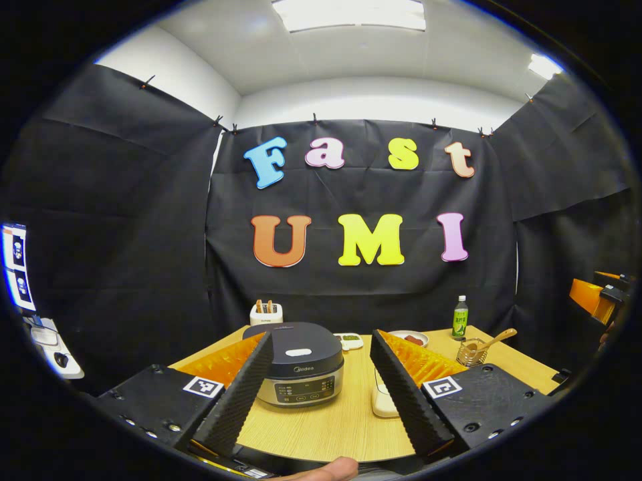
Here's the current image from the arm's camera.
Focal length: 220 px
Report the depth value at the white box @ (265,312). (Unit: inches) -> It's about 31.0in away.
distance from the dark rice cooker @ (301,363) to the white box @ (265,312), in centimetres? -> ~51.0cm
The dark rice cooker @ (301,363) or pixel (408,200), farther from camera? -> Pixel (408,200) is more distant.
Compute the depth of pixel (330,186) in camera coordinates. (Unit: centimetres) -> The depth is 113.5cm.
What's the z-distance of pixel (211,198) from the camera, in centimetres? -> Roughly 110.0cm.
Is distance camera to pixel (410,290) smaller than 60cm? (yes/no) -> no
